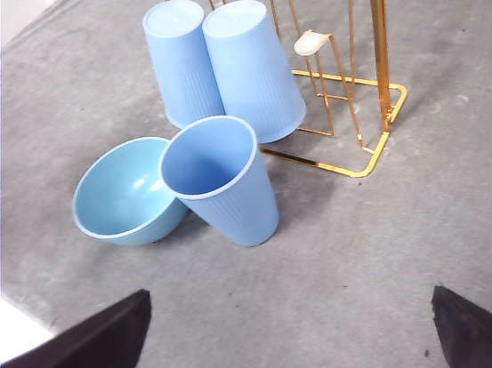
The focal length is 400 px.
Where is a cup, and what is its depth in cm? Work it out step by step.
Pixel: (258, 88)
Edges: (218, 84), (286, 58)
Size in the image = √((286 - 218)² + (84 - 58)²) = 73 px
Real size ≈ 6.6 cm
Depth = focal length × real size / size in the image = 400 × 6.6 / 73 = 36.2 cm
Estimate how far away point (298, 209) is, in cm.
39.5
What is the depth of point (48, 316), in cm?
40.3
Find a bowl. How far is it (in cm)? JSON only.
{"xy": [123, 204], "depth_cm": 43.5}
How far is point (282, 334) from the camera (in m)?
0.33
